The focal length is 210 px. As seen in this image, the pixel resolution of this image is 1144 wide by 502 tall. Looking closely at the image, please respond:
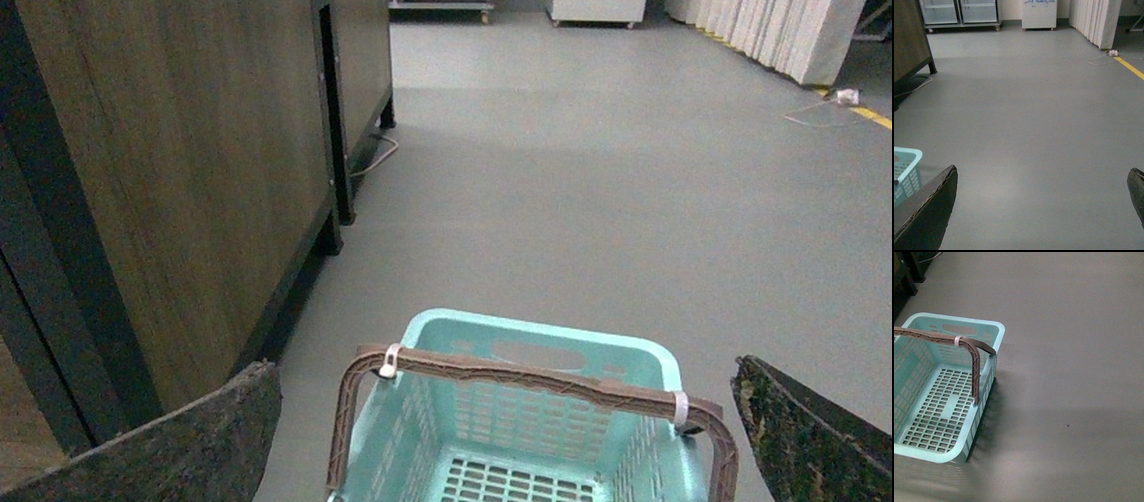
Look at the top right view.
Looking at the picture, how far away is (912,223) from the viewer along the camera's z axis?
0.217 feet

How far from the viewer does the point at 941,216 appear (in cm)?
8.4

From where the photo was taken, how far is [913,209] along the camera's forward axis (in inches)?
2.73

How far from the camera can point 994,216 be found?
678mm

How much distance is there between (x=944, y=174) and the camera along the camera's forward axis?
0.289 ft

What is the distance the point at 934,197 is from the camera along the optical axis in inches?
3.04

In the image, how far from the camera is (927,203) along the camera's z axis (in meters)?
0.073

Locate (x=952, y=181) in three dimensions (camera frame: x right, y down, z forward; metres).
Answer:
(-0.029, 0.025, 0.092)

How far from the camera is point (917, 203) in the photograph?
2.85 inches

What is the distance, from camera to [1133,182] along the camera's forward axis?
0.305ft
